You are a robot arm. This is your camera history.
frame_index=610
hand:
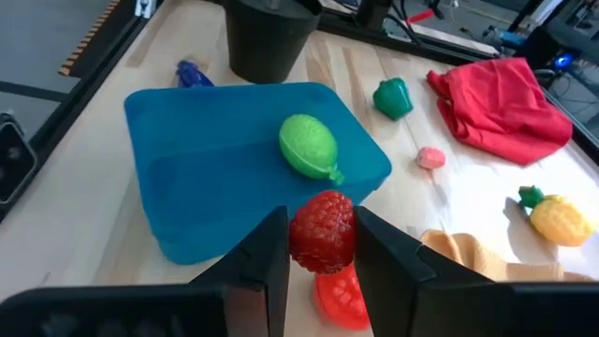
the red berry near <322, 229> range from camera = 0.094 meters
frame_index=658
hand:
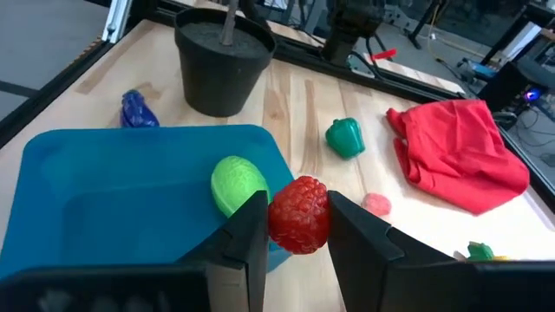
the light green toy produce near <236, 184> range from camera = 0.243 meters
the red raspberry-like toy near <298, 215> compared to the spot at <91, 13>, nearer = the red raspberry-like toy near <298, 215>
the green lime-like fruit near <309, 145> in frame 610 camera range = 0.275 meters
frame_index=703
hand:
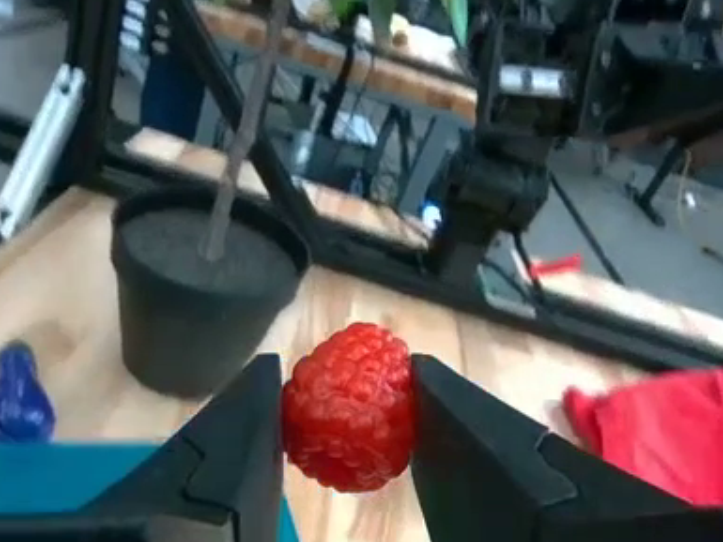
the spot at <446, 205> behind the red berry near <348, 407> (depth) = 0.456 meters
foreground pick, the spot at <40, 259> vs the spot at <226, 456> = the spot at <226, 456>
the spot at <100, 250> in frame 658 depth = 0.216 meters
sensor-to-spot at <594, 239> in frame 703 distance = 3.496 meters
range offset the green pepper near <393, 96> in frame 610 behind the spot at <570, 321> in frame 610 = 0.361 meters
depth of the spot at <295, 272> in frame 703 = 0.372 meters
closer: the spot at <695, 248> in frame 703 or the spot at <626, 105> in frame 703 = the spot at <626, 105> in frame 703
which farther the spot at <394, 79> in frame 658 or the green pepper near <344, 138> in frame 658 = the spot at <394, 79> in frame 658
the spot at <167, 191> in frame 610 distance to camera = 0.252 meters
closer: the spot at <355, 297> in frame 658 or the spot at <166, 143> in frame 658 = the spot at <355, 297> in frame 658
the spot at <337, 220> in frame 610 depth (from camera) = 0.097 meters
